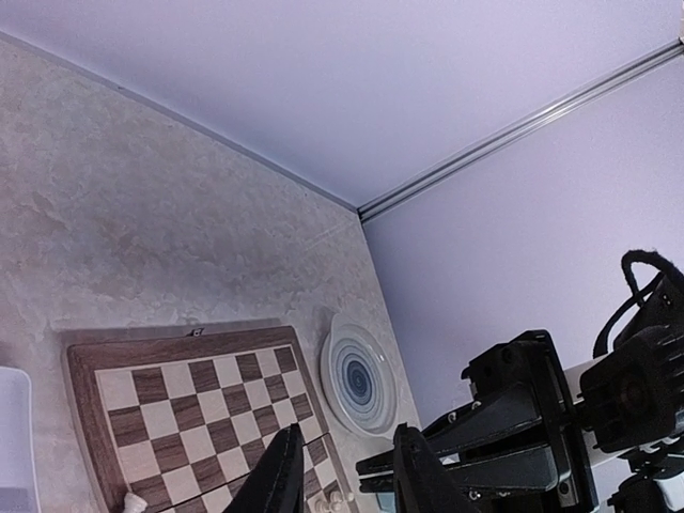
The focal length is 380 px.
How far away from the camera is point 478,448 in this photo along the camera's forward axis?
14.0 cm

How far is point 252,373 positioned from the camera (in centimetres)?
38.3

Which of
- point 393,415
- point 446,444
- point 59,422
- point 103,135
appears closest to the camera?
point 446,444

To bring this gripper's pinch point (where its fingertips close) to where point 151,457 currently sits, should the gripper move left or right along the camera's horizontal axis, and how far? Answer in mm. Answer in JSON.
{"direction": "left", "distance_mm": 155}

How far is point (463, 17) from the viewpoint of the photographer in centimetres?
47.4

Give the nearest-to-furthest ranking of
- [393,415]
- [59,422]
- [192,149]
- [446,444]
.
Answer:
[446,444] < [59,422] < [192,149] < [393,415]

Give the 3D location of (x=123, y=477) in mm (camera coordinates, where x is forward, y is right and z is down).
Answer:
(218, -167, 166)

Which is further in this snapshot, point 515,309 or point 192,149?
point 515,309

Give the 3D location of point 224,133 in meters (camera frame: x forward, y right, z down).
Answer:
(0.582, -0.196, -0.205)

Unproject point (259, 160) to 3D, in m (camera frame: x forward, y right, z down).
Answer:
(0.629, -0.146, -0.167)

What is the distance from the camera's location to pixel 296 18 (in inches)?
16.79

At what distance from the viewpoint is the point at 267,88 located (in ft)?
1.721

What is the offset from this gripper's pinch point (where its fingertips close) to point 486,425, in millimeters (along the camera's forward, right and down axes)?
(43, 58, 19)

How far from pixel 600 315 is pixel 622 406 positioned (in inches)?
25.85

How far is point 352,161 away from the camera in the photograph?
757 mm

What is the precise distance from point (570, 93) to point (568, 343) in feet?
1.784

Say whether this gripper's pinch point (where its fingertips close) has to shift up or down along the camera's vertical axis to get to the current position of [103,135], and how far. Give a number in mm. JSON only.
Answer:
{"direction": "up", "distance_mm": 192}

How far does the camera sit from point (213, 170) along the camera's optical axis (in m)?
0.512

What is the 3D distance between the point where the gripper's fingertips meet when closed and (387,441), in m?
0.546

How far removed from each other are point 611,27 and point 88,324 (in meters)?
0.936

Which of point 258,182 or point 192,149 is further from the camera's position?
point 258,182

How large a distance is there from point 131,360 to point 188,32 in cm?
39.3

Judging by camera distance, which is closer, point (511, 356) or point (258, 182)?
point (511, 356)

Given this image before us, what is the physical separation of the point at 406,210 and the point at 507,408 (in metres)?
0.794

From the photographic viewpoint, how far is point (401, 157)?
0.789 metres

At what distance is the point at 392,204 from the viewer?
0.915 meters

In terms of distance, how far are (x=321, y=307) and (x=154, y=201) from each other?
306mm
